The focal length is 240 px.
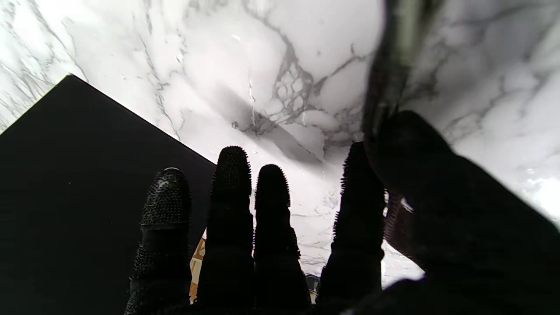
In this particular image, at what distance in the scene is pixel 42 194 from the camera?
0.143 metres

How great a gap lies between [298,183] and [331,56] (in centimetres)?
11.8

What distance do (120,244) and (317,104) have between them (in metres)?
0.156

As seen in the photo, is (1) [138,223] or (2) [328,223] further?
(2) [328,223]

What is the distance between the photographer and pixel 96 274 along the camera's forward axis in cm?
14.8

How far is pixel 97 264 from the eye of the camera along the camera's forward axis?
0.491 ft

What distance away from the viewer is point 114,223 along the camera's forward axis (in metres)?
0.160

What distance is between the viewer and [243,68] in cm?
12.1

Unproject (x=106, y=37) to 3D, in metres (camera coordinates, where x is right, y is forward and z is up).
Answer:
(-0.093, 0.132, 0.068)

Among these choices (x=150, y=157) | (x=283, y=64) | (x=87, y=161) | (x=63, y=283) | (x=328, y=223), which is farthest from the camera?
(x=328, y=223)

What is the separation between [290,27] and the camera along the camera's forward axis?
97 millimetres

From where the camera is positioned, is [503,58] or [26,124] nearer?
[503,58]

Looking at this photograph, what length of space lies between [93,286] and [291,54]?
177 millimetres

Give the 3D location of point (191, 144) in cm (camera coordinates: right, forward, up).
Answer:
(-6.9, 20.1, 1.4)

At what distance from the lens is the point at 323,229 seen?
26.9 cm

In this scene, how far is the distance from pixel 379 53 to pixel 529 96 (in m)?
0.059

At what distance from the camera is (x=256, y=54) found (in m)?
0.112

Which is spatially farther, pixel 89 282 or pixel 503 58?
pixel 89 282

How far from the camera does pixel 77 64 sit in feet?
0.526

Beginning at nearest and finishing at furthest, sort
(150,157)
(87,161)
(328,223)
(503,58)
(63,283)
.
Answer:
(503,58)
(63,283)
(87,161)
(150,157)
(328,223)

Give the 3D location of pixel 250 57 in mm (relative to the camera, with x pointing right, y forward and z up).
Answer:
(-11, 115, 49)

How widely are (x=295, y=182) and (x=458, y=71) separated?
0.434 feet

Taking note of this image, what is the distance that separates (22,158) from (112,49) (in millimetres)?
87
